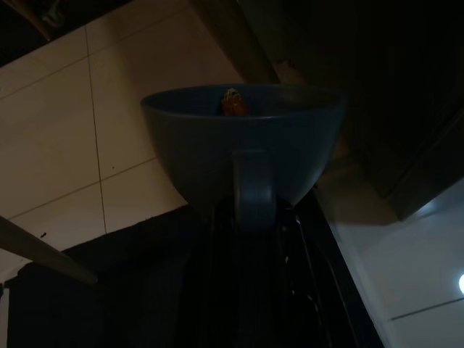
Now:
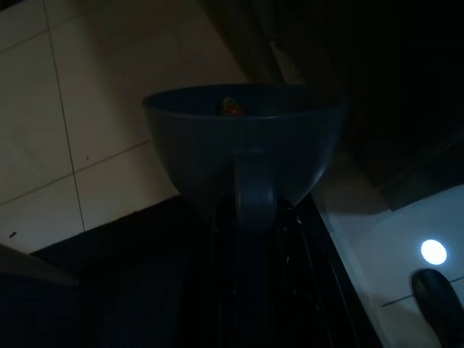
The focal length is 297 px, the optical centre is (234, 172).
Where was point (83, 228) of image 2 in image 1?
[105, 231]
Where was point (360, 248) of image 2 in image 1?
[369, 259]
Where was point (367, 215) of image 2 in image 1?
[377, 226]
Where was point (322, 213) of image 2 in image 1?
[331, 223]
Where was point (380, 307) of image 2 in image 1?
[390, 320]
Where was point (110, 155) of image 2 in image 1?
[133, 165]
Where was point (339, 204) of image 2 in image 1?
[348, 215]
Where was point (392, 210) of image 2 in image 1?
[401, 220]
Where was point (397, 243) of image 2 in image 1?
[408, 256]
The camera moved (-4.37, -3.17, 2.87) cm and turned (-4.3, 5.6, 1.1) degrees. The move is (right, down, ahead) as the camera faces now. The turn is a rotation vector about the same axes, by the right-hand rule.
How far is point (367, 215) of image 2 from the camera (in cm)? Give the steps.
Same point in image 1: (377, 226)
Lens distortion: small
Without the rotation = (377, 226) rotated by (4.3, -5.6, -1.1) degrees = (342, 199)
Disparity in x = 342 - 367 = -25 px
Pixels from centre = 342 - 234 = 108 px
Depth = (focal length × move right - pixels from centre × move ahead) / disparity = (297 × (-4.37) - 108 × 2.87) / (-25) = (-1297.89 - 309.96) / (-25) = -1607.85 / (-25) = 64.3 cm
